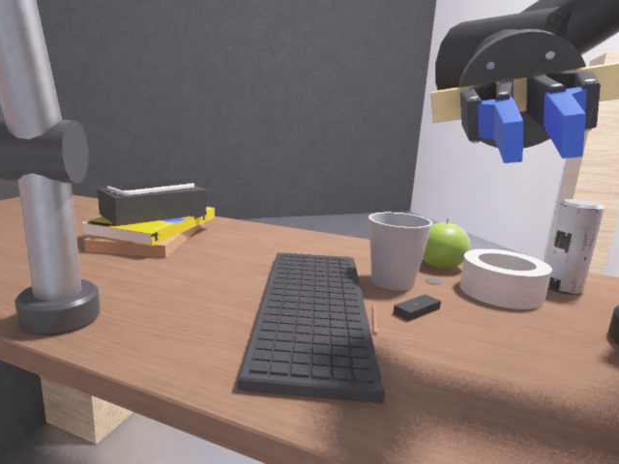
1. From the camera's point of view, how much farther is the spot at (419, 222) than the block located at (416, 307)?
4.3 in.
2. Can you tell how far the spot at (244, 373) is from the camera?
15.2 in.
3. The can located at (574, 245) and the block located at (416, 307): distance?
10.5 in.
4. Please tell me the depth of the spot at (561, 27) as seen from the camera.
15.5 in.
